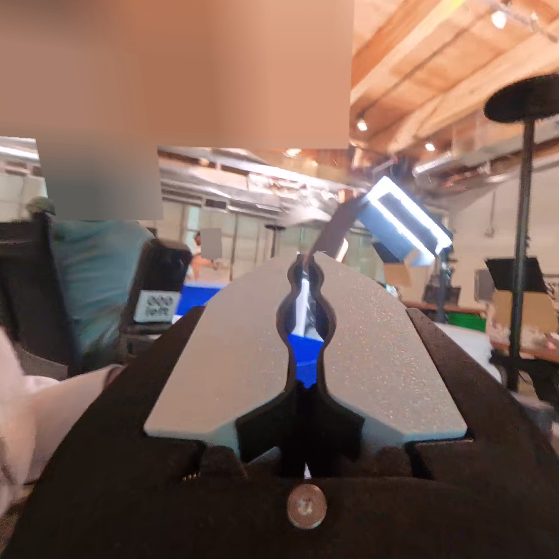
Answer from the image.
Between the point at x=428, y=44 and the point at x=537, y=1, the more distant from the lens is the point at x=428, y=44.
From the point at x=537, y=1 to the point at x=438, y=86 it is 1.3 m.
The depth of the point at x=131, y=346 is 0.3 m.
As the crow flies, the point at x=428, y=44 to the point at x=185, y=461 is 4.2 m.
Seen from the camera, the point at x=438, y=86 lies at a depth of 3.9 m.
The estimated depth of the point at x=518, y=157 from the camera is 4.0 m.
